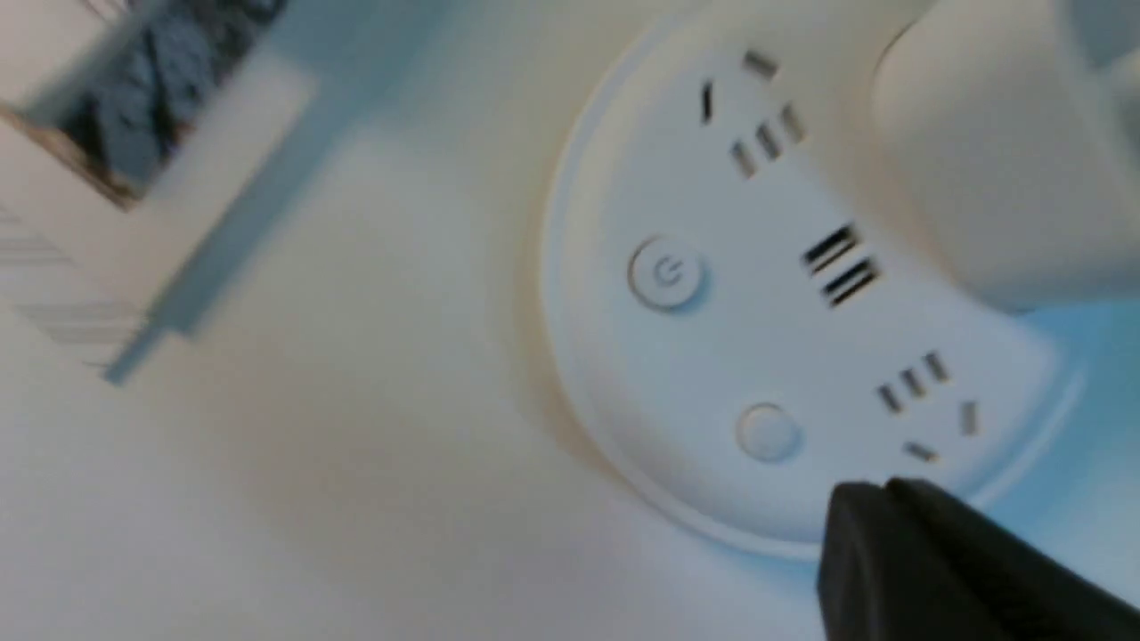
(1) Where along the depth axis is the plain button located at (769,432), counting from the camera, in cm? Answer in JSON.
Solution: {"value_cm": 17.8}
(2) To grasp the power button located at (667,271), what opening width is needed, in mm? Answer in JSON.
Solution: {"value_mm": 16}
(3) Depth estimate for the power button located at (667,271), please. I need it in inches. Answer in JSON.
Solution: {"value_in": 6.7}
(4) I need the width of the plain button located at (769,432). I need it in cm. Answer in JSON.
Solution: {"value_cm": 1.5}
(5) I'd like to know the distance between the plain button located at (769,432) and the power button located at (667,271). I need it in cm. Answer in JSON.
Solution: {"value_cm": 4.2}
